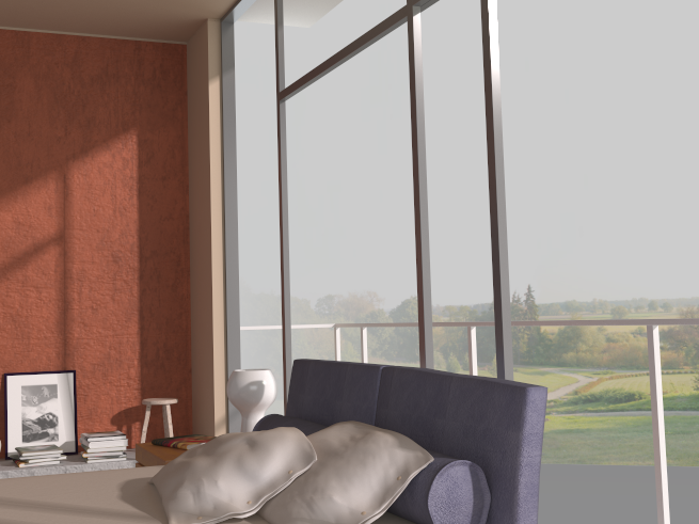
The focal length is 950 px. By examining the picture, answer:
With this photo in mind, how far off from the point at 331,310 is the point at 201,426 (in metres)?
17.2

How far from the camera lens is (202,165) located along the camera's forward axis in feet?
21.1

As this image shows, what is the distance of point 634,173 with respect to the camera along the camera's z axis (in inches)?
860

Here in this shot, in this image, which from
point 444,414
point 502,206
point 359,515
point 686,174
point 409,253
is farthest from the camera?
point 409,253

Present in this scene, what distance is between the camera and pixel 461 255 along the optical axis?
898 inches

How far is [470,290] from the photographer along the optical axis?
2272cm

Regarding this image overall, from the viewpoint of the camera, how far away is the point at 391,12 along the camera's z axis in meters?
23.6

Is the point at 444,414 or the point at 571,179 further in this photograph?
the point at 571,179

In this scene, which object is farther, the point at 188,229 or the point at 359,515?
the point at 188,229

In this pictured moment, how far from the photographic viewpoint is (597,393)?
21.8 m

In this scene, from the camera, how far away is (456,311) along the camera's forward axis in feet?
74.7

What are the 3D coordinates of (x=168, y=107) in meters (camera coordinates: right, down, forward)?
(-1.31, -1.11, 6.74)

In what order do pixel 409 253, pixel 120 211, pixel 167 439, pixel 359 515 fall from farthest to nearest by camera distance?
1. pixel 409 253
2. pixel 120 211
3. pixel 167 439
4. pixel 359 515

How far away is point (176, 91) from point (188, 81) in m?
0.11

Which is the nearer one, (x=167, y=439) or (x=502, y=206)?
(x=502, y=206)

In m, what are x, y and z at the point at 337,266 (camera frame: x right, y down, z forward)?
(-0.30, 0.10, 23.64)

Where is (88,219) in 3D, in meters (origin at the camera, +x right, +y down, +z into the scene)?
(-1.80, -0.29, 6.46)

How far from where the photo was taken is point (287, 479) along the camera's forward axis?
265 centimetres

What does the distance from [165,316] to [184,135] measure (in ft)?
4.30

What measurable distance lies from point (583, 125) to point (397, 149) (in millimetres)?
4440

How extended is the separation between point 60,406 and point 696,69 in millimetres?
18933

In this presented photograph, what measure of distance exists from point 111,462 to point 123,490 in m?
2.85

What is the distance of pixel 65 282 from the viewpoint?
6.37 metres
